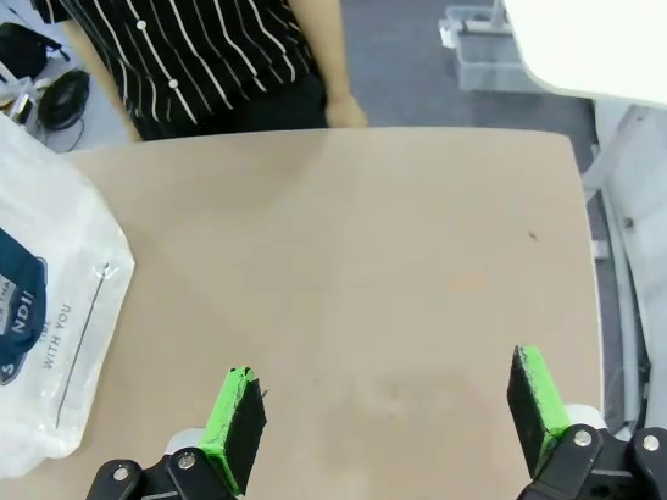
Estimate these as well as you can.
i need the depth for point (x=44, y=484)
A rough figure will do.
16 inches or so.
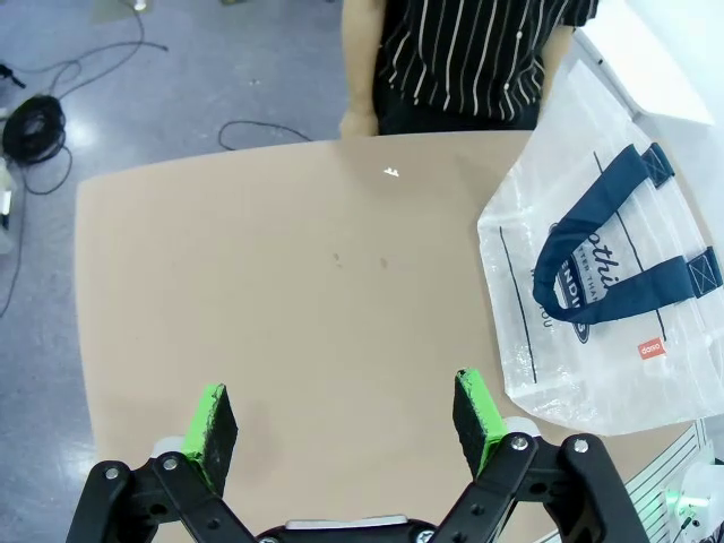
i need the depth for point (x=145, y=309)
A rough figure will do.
16 inches or so.
